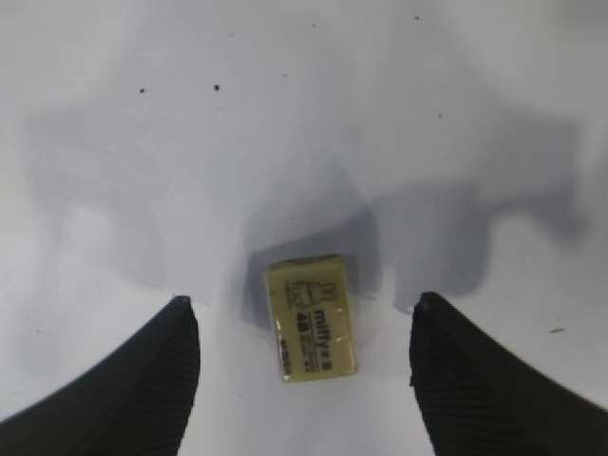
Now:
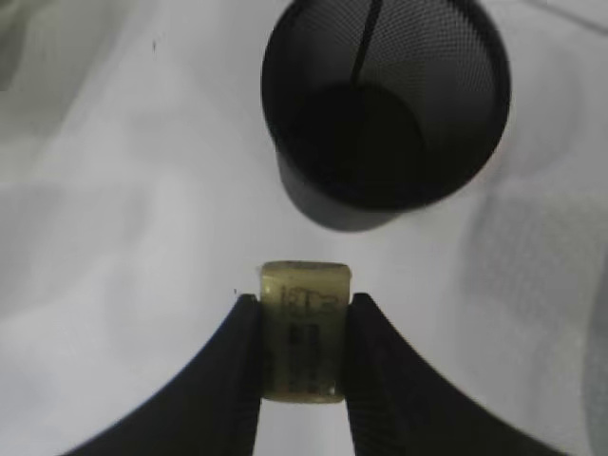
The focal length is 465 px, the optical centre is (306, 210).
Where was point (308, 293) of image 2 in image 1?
moved
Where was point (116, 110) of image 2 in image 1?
out of view
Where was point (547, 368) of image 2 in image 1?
out of view
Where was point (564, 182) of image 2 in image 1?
out of view
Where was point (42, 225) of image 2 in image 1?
out of view
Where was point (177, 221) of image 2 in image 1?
out of view
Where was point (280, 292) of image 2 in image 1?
moved
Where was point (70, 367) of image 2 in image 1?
out of view
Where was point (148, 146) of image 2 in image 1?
out of view
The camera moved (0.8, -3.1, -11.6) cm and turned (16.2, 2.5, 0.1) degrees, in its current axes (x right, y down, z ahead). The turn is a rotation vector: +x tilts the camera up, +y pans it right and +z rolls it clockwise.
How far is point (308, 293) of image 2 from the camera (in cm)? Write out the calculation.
Same point in image 1: it moved, so can't triangulate
Estimated depth ≈ 10.5 cm
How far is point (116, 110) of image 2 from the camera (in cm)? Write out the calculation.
Same point in image 1: out of view, so can't triangulate
Estimated depth ≈ 25.5 cm
